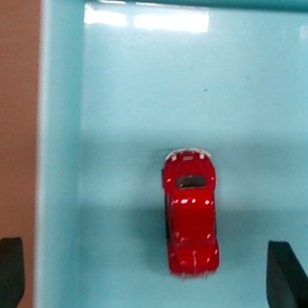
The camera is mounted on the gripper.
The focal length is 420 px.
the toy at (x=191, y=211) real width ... 0.04 m
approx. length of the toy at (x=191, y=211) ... 0.10 m
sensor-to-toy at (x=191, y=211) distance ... 0.33 m
